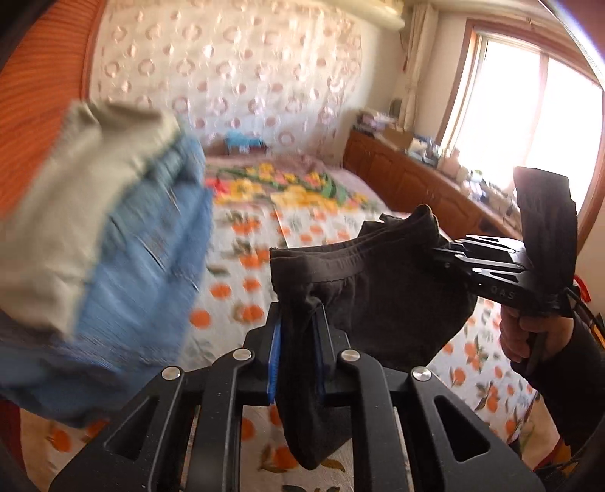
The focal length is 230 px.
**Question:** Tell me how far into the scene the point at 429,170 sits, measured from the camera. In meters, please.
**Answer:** 1.394 m

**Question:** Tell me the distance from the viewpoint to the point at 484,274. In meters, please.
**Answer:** 0.141 m

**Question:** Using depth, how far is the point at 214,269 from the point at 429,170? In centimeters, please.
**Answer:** 165.2 cm

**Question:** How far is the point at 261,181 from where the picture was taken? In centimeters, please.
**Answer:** 109.3 cm

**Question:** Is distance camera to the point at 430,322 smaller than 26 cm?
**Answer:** yes

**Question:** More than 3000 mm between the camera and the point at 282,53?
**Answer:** no

